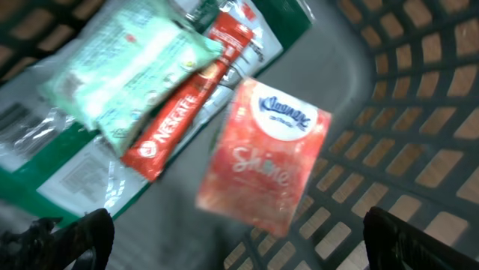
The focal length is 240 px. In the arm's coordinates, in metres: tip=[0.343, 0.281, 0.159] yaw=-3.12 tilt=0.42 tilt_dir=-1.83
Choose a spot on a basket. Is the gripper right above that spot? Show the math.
Basket: at (398, 164)
Going straight down, the gripper lands at: (231, 197)
Error right in the picture ≈ 0.112 m
Error up in the picture ≈ 0.013 m
Picture right, in the arm's axes = (cos(yaw), sin(yaw)) = (cos(-3.12), sin(-3.12)) = (-1.000, -0.022)
Picture up, in the arm's axes = (-sin(yaw), cos(yaw)) = (0.022, -1.000)
Move = error right * picture right + error up * picture up = 0.112 * (-1.000, -0.022) + 0.013 * (0.022, -1.000) = (-0.112, -0.015) m
Goal = tip + move = (0.343, 0.281) + (-0.112, -0.015) = (0.231, 0.266) m
Distance to move = sqrt((-0.112)^2 + (-0.015)^2) = 0.113 m
Lined up (within 0.02 m)? 0.113 >= 0.02, so no
